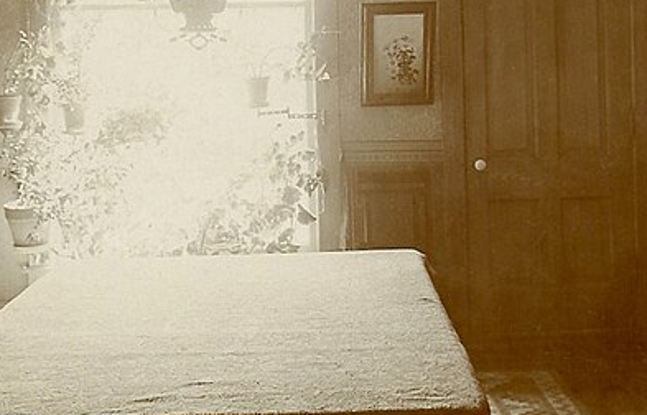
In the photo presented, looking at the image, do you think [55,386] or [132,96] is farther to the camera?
[132,96]

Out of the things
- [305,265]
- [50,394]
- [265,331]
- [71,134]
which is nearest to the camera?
[50,394]

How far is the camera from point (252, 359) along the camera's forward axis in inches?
126

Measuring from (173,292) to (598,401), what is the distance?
105 inches

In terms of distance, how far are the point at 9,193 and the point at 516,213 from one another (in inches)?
121

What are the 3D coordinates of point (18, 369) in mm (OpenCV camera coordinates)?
(-848, 450, 3166)

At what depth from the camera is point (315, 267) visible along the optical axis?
443 cm

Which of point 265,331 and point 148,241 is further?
point 148,241

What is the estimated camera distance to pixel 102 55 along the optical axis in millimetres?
6813

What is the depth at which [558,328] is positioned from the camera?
22.7 ft

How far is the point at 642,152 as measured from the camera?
6.82 meters

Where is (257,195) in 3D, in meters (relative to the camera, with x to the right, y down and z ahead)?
(-0.40, -0.08, 6.84)

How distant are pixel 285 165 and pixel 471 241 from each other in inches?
48.3

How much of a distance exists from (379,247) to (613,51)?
186cm

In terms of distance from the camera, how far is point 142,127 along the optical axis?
6.57m

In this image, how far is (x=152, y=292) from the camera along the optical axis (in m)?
4.15

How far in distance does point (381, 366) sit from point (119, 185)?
379 cm

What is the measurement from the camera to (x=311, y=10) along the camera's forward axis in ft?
22.3

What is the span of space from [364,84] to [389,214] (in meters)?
0.81

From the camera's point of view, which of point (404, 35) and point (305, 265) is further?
point (404, 35)

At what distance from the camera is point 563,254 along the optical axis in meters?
6.91

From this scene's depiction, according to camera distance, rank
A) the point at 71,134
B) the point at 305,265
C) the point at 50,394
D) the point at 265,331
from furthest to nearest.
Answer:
the point at 71,134 > the point at 305,265 > the point at 265,331 > the point at 50,394

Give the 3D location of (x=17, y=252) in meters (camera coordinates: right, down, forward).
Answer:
(-1.81, 0.26, 6.66)
